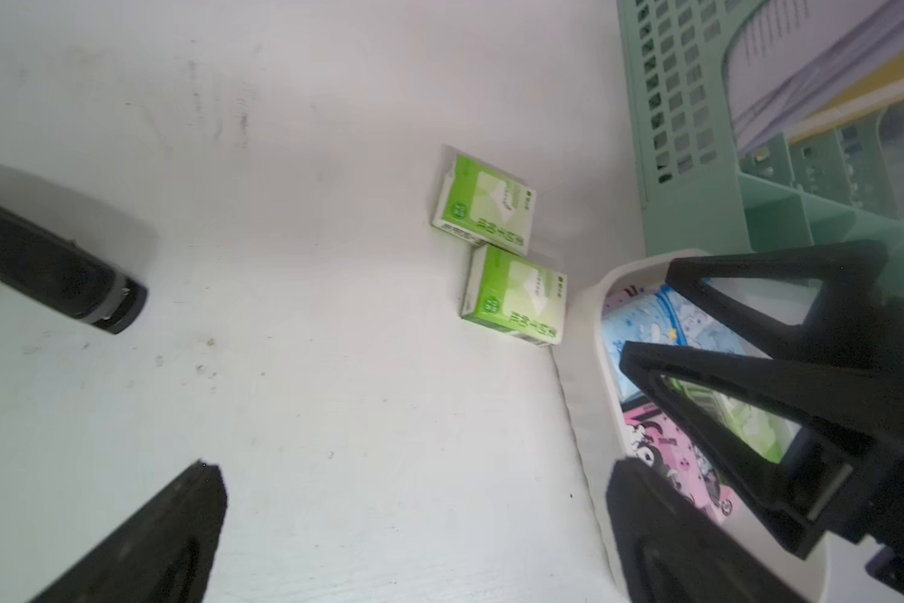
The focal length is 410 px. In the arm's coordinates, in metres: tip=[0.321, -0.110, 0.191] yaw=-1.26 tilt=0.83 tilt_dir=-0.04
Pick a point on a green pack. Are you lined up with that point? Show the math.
Green pack: pixel (513, 302)
Spot straight below the gripper: (315, 417)
Gap right in the image ~ 0.131 m
Gap up in the image ~ 0.072 m
Image right, in the arm's axes = (cos(yaw), sin(yaw)) = (cos(-1.26), sin(-1.26)) = (0.306, -0.952)
Image up, in the arm's axes = (-sin(yaw), cos(yaw)) = (0.952, 0.306)
Move = gap right * image right + gap up * image up = 0.131 * (0.306, -0.952) + 0.072 * (0.952, 0.306) = (0.109, -0.103) m
New position = tip + move = (0.321, -0.110) + (0.109, -0.103) = (0.430, -0.213) m
Distance to move = sqrt(0.109**2 + (-0.103)**2) = 0.150 m
Lined up (within 0.02 m)? 0.150 >= 0.02, so no
